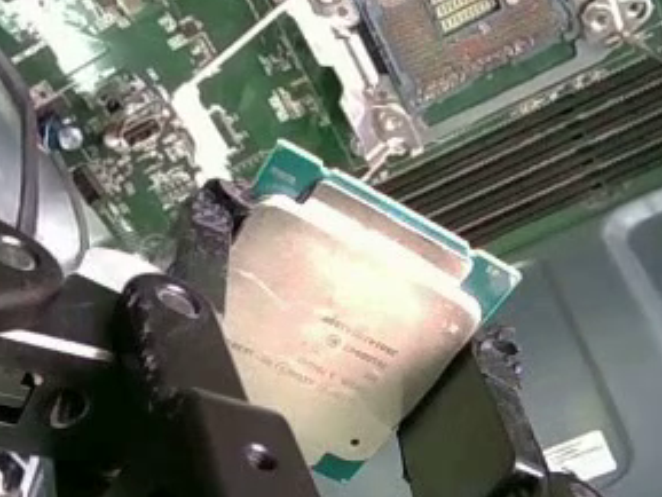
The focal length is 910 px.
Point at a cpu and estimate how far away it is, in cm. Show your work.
Position in the image: (347, 328)
Edges: (234, 224), (433, 382)
Size in the image = sqrt((433 - 234)^2 + (382 - 224)^2) = 254 px
Actual size: about 4.2 cm
Depth = focal length * actual size / size in the image = 910 * 4.2 / 254 = 15.0 cm
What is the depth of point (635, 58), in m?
0.29
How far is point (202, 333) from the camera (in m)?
0.11
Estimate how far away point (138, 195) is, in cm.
32.2
